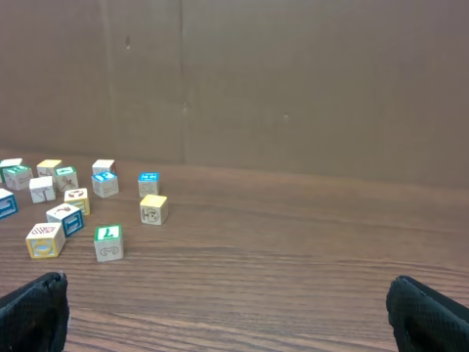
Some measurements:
Input: Would 10 centimetres of travel straight ahead put the fingertips further forward than the green-faced cube seen at column 107, row 238? (Y/N)
Output: N.
Input: Would the yellow cube seen at column 75, row 196 be close enough for the gripper if its fingertips can move just 60 centimetres? (Y/N)
Output: Y.
Input: In which direction, left or right, would the green-faced cube seen at column 107, row 238 need to slide to be horizontally centred in this wrist-camera image?
Output: Right.
